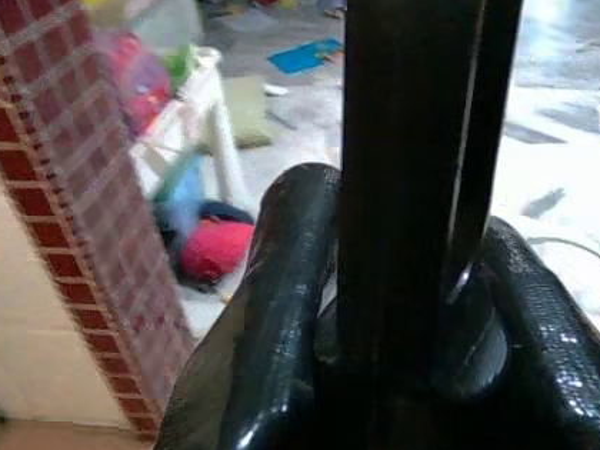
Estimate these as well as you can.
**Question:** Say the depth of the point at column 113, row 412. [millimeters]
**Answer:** 974

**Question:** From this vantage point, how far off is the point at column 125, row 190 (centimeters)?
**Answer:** 83.4

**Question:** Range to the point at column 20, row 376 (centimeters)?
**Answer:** 96.7

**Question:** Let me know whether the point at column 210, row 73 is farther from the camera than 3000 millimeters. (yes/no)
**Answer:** No

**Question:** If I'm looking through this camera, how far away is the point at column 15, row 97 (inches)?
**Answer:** 24.5

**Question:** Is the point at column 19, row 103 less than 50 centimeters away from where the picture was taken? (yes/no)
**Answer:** No

